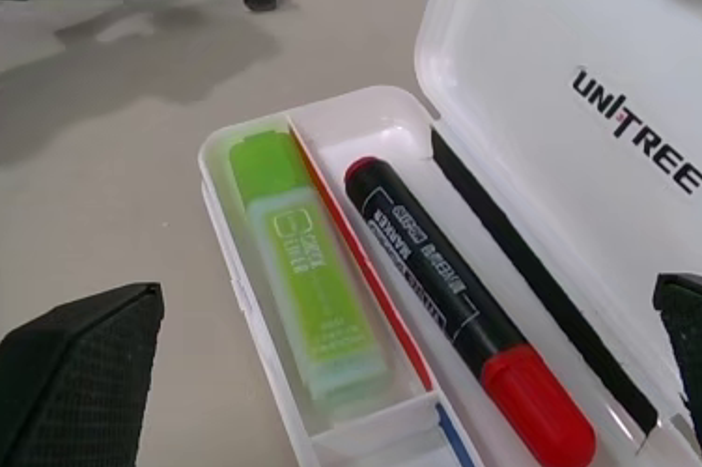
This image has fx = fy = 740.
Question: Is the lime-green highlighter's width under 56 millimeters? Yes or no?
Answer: yes

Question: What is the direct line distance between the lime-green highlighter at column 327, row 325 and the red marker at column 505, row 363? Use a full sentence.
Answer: The direct distance between the lime-green highlighter at column 327, row 325 and the red marker at column 505, row 363 works out to 51 millimeters.

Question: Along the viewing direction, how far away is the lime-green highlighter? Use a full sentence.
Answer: By my estimate, the lime-green highlighter is 210 millimeters from the camera.

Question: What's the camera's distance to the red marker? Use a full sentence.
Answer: The camera sees the red marker at a depth of 193 millimeters.

